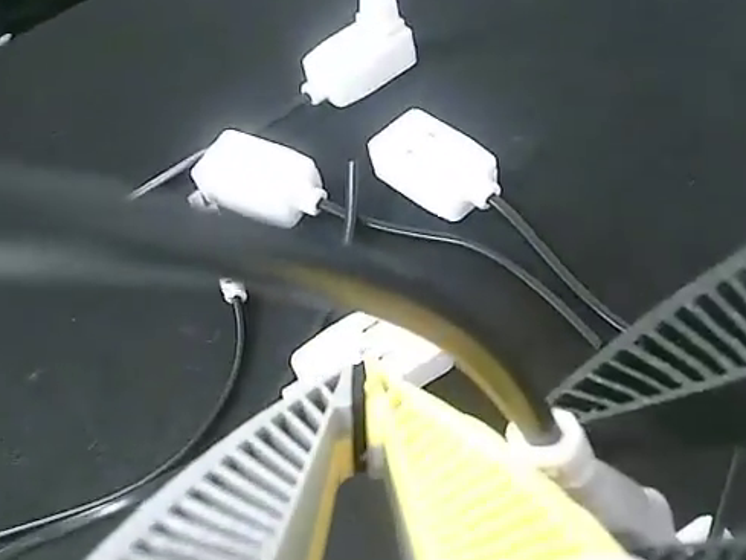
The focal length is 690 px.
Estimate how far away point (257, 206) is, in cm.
28.9
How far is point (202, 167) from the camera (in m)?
0.296
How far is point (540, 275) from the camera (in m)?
0.258
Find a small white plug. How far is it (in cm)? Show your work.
Position in the image: (435, 165)
Edge pixels: (413, 201), (458, 130)
Size in the image = sqrt((458 - 413)^2 + (201 - 130)^2) = 84 px
Real size ≈ 3.4 cm
Distance from the camera = focal length * real size / size in the image = 690 * 3.4 / 84 = 27.9 cm
